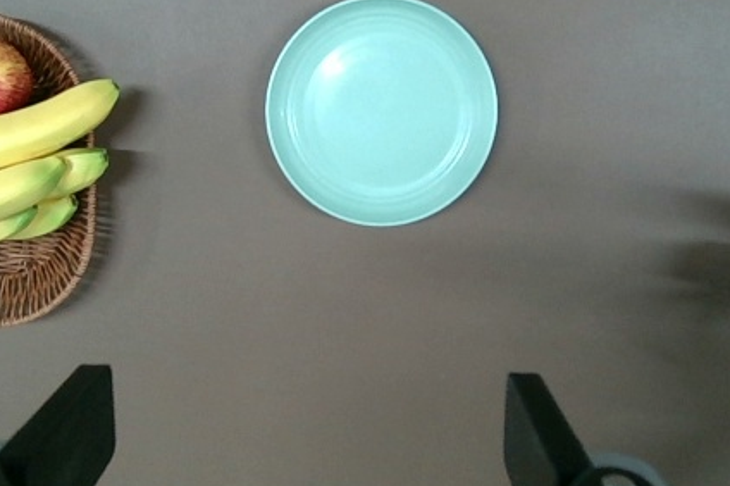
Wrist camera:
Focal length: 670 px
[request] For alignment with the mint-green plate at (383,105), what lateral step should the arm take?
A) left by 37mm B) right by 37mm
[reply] B)
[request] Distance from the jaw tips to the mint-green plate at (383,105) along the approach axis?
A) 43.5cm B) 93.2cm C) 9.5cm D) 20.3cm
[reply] A)
